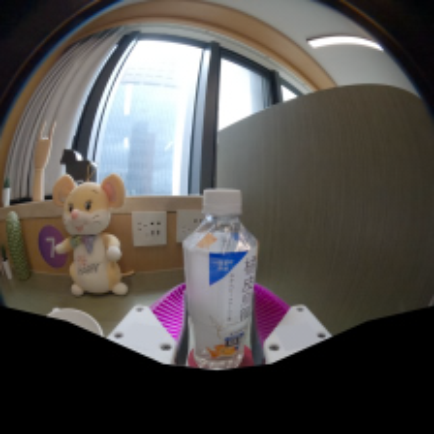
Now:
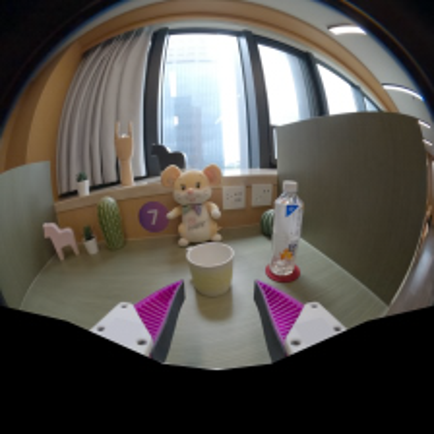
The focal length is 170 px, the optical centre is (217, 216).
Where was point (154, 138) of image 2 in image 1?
[83, 150]
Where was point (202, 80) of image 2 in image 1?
[151, 90]
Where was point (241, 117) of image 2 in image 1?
[185, 135]
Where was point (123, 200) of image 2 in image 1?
[25, 219]
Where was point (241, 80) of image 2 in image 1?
[193, 94]
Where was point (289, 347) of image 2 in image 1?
on the gripper
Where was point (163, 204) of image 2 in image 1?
[59, 231]
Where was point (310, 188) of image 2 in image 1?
[267, 215]
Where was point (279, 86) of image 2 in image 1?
[235, 104]
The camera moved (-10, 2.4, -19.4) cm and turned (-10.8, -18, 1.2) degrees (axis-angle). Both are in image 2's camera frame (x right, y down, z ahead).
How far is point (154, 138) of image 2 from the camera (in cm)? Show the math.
Same point in image 1: (83, 150)
Lens distortion: too large to triangulate
Depth ≈ 93.8 cm
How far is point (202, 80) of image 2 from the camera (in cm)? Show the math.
Same point in image 1: (151, 90)
Lens distortion: too large to triangulate
Depth ≈ 97.9 cm
